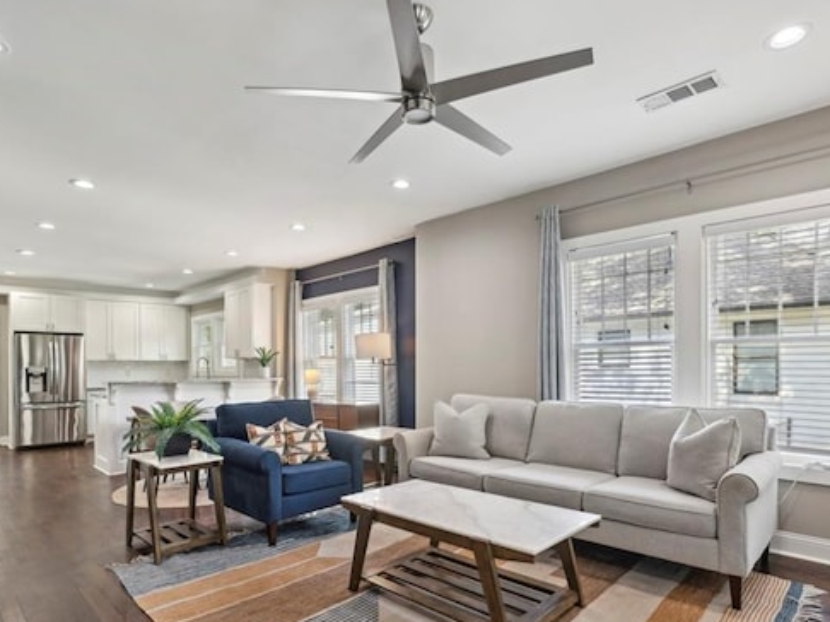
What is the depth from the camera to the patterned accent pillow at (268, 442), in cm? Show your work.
Edge pixels: (282, 419), (282, 462)
True size parallel to the image plane: about 32.4 cm
Size in the image = 462 - 419 = 43 px
Focal length: about 510 px
Depth = focal length * true size / size in the image = 510 * 32.4 / 43 = 384.3 cm
